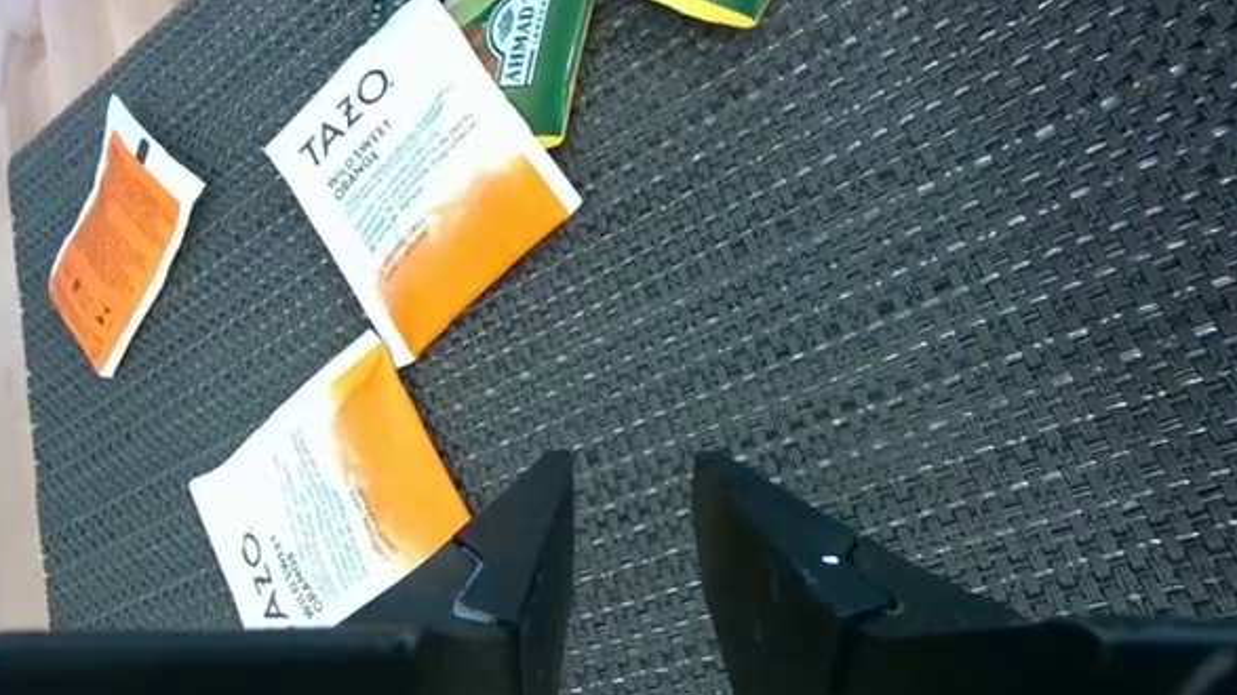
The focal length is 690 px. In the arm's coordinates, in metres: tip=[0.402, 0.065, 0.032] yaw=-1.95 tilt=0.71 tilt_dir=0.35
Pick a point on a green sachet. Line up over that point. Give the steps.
Green sachet: at (525, 30)
Spot straight below the gripper: (721, 487)
Error right in the image ≈ -0.043 m
Error up in the image ≈ 0.111 m
Image right, in the arm's axes = (cos(yaw), sin(yaw)) = (cos(-1.95), sin(-1.95)) = (-0.370, -0.929)
Image up, in the arm's axes = (-sin(yaw), cos(yaw)) = (0.929, -0.370)
Move = error right · image right + error up · image up = -0.043 · (-0.370, -0.929) + 0.111 · (0.929, -0.370) = (0.119, -0.001) m
New position = tip + move = (0.402, 0.065) + (0.119, -0.001) = (0.521, 0.064) m
Distance to move = √(0.119² + (-0.001)²) = 0.119 m
Lined up to begin with (within 0.02 m)? 0.119 ≥ 0.02, so no
